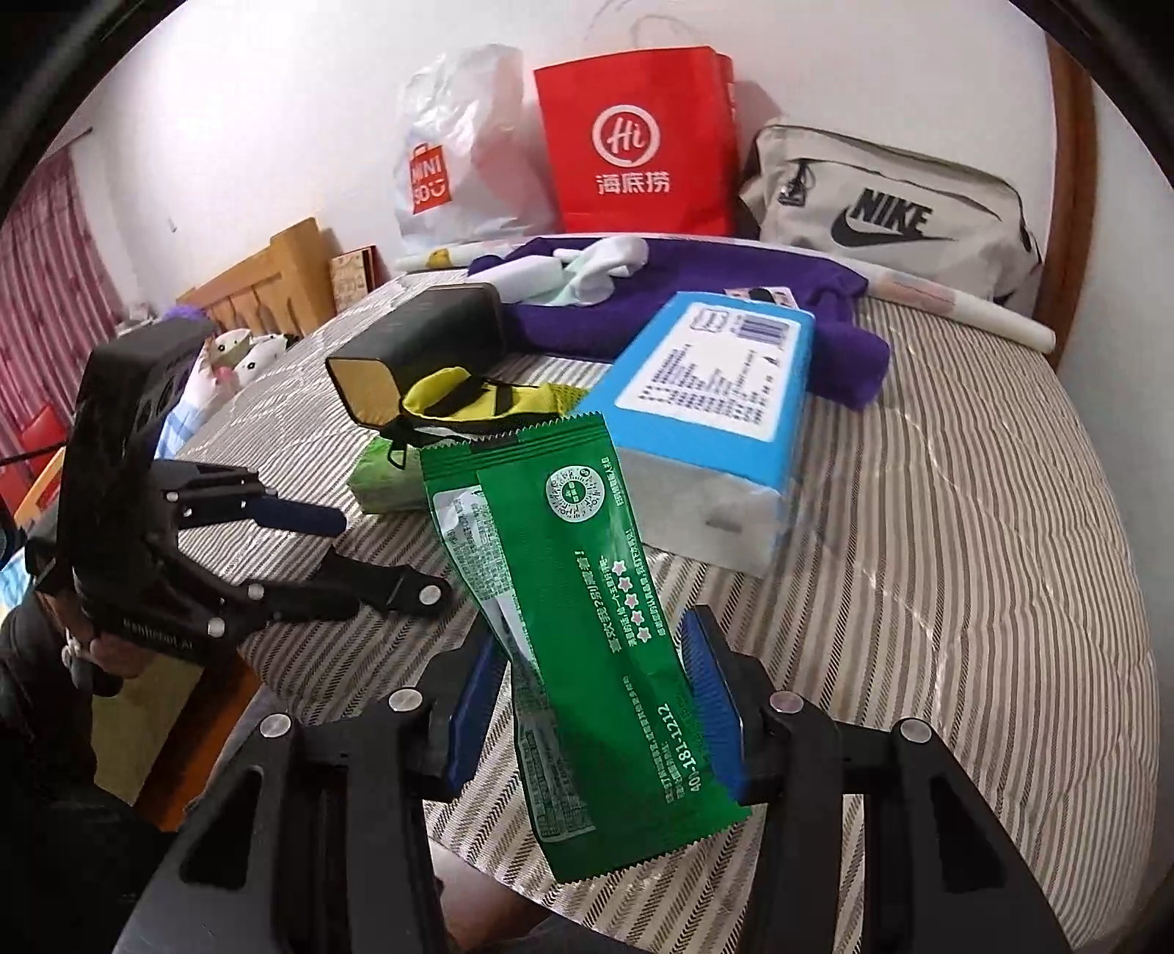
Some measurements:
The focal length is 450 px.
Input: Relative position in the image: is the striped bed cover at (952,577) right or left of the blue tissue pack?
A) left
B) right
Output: B) right
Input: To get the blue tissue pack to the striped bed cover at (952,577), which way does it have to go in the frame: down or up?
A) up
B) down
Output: B) down
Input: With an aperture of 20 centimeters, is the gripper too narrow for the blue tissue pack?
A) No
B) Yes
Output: A) No
